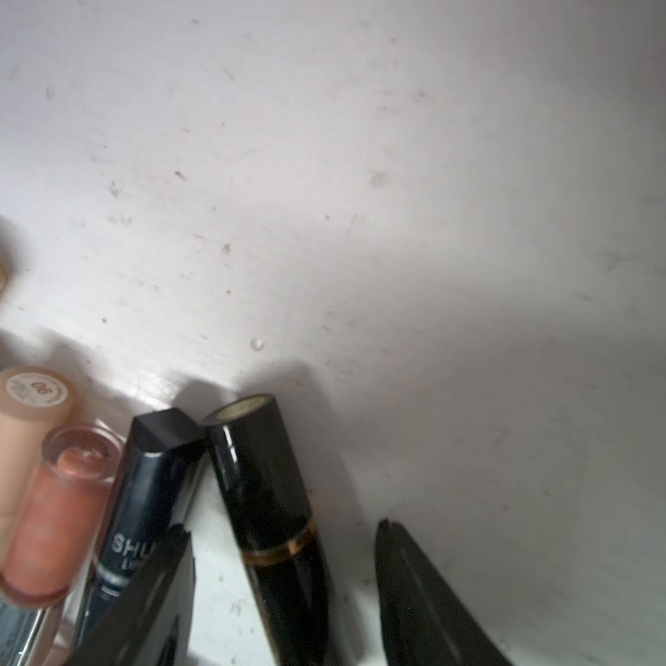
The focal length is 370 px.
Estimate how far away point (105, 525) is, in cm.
9.7
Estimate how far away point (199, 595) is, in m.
0.114
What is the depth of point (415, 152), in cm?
8.4
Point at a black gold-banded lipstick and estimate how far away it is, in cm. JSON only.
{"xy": [270, 501], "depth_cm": 8.6}
